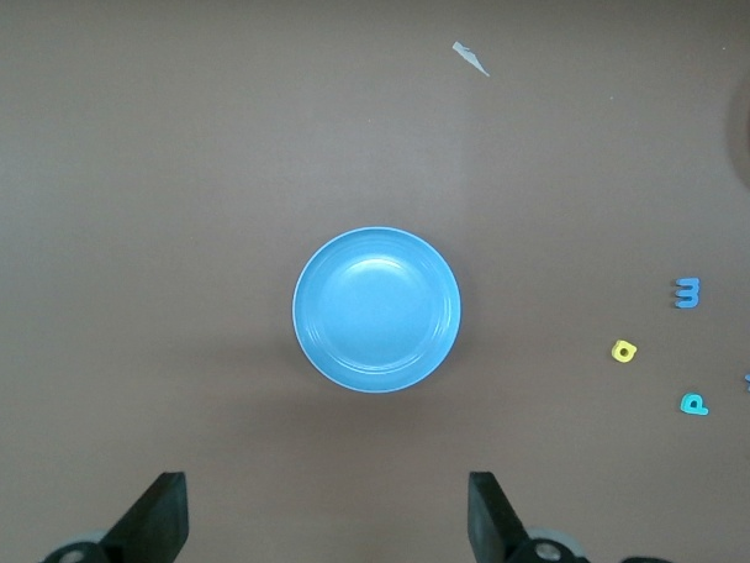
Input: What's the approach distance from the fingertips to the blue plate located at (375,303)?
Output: 41.8 centimeters
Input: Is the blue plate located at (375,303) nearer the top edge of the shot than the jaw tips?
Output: yes
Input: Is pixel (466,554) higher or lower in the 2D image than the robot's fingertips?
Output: lower
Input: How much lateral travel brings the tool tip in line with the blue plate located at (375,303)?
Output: right by 2.9 centimeters
